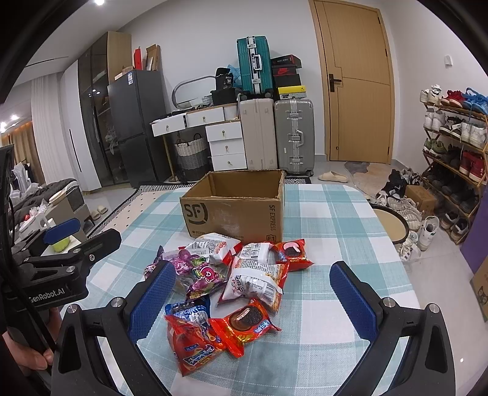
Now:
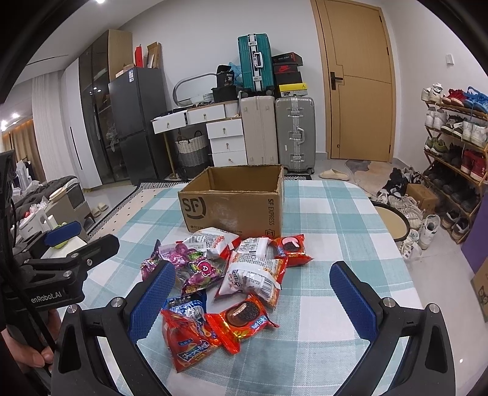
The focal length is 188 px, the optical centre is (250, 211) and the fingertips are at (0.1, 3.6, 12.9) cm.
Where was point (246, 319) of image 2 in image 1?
[249, 324]
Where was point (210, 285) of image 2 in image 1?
[213, 291]
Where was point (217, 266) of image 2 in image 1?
[220, 271]
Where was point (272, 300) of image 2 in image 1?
[274, 305]
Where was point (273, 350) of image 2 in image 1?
[276, 353]
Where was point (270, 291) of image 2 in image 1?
[272, 296]
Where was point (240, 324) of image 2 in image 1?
[243, 328]
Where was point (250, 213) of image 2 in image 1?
[252, 219]
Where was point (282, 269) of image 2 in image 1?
[284, 274]
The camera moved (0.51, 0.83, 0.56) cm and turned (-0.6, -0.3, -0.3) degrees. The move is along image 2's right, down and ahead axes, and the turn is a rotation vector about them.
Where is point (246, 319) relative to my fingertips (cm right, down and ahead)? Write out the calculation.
Same point in image 1: (249, 324)
Lens distortion: too large to triangulate
Estimated depth ≈ 23.1 cm
Right of the camera ≈ -0.6 cm
Down from the camera ≈ 15.1 cm
Offset = (right, down, depth) - fingertips = (-0.6, 15.1, 23.1) - (0.1, 3.6, 12.9) = (-0.7, 11.5, 10.2) cm
If I closed now, would that point be between the fingertips? no
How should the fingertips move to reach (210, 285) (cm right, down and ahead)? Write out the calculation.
Same point in image 1: (213, 291)
Lens distortion: small
With the camera's turn undone = (213, 291) rotated by (0.6, 0.3, 0.3) degrees = (214, 288)
Shift in x = 214 - 210 = 4 px, too small to triangulate
Estimated depth ≈ 29.8 cm
Right of the camera ≈ -6.9 cm
Down from the camera ≈ 12.7 cm
Offset = (right, down, depth) - fingertips = (-6.9, 12.7, 29.8) - (0.1, 3.6, 12.9) = (-7.0, 9.1, 16.9) cm
If I closed now, would that point be between the fingertips? no
